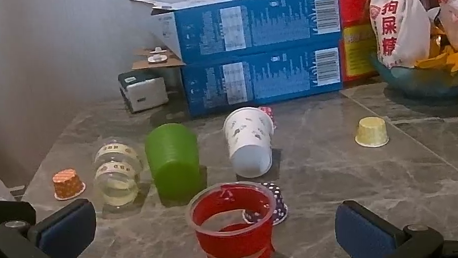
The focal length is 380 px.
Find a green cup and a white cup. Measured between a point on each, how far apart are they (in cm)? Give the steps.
Green cup: at (171, 147), depth ≈ 44.9 cm
White cup: at (247, 129), depth ≈ 46.8 cm
Offset in the image plane ≈ 9.4 cm
Depth offset = 46.8 − 44.9 = 1.9 cm
Distance = √(offset in the image plane² + depth offset²) = √(9.4² + 1.9²) = 9.6 cm
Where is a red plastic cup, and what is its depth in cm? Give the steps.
Location: (239, 248)
Edge pixels: (195, 229), (271, 235)
Apparent size = √((271 − 195)² + (235 − 229)²) = 76 px
Real size ≈ 5.9 cm
Distance = focal length × real size ÷ apparent size = 380 × 5.9 ÷ 76 = 29.5 cm
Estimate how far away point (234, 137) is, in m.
0.469
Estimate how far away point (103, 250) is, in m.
0.370
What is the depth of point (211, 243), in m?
0.275
